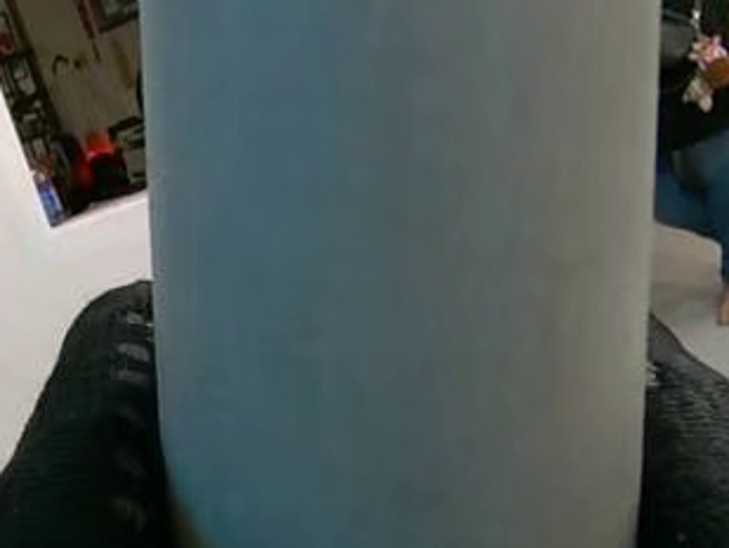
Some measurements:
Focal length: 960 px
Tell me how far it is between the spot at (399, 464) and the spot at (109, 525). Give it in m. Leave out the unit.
0.02
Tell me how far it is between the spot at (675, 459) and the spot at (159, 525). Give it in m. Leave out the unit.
0.04
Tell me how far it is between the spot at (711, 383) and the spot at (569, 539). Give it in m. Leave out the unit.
0.02
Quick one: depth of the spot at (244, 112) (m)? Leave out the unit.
0.06
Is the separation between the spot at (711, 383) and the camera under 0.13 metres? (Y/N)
Y.
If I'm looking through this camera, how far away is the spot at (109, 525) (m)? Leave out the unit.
0.06
